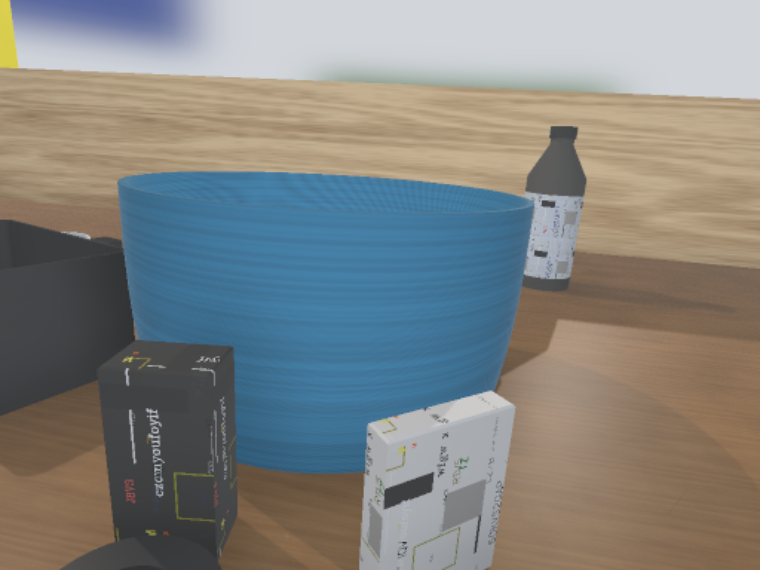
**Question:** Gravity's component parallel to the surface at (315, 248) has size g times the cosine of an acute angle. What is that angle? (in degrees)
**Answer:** Roughly 0 deg.

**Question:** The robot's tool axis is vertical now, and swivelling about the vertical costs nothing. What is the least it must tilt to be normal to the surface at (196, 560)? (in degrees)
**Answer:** Roughly 0 deg.

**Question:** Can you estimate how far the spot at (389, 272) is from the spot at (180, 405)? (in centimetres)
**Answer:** Roughly 9.2 centimeters.

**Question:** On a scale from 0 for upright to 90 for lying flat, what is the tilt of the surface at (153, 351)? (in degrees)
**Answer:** Roughly 90 deg.

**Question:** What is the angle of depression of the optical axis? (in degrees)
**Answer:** Roughly 16 deg.

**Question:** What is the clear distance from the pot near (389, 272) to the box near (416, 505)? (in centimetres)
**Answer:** Roughly 4.7 centimeters.

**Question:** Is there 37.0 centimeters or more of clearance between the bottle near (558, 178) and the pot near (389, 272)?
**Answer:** Nope.

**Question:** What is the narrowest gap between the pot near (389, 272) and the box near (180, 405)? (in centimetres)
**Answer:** Roughly 2.3 centimeters.

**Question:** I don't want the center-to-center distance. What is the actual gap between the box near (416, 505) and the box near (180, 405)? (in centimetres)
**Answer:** Roughly 5.3 centimeters.

